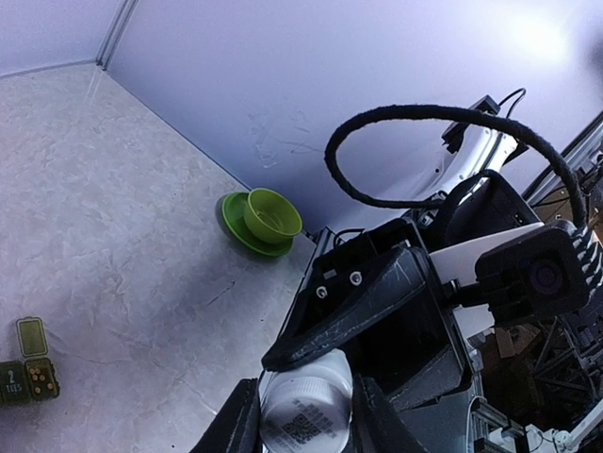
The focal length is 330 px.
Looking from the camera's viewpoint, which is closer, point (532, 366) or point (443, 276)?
point (443, 276)

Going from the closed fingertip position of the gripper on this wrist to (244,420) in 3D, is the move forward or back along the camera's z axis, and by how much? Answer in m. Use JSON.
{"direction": "back", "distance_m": 0.023}

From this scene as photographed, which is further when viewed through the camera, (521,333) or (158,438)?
(521,333)

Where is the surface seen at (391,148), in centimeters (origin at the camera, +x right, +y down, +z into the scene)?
(18.5, -16.3, 66.7)

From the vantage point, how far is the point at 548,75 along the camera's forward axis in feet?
1.661

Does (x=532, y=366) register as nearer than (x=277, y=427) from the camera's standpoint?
No

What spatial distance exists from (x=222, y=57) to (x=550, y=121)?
28.71 inches

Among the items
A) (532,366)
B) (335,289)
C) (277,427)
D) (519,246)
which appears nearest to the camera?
(277,427)

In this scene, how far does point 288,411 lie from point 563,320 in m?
4.057

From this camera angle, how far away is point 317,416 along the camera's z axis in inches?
3.13

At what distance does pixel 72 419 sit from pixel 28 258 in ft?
0.627

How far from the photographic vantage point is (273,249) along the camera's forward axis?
58.0 cm

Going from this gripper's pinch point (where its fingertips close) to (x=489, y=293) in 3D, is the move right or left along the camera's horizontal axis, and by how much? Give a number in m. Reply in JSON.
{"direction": "right", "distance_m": 0.078}

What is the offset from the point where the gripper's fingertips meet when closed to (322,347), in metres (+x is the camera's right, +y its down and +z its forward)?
(0.005, -0.011, 0.010)

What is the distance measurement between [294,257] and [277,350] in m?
0.525

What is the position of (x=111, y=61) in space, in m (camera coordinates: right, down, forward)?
(-0.513, -0.442, 0.717)

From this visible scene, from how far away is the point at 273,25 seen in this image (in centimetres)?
60.6

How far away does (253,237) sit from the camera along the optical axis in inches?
22.48

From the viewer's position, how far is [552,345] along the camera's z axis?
275.2 cm

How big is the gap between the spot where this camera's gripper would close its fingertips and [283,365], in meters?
0.011

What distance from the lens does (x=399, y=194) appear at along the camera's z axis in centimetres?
70.7

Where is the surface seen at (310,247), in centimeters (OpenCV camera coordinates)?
(1.6, 4.3, 68.8)

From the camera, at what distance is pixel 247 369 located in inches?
15.73

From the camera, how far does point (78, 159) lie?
0.441 meters

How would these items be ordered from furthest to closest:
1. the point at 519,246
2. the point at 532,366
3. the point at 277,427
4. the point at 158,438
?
the point at 532,366
the point at 158,438
the point at 519,246
the point at 277,427

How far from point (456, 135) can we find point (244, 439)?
466 mm

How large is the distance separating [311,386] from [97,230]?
413 mm
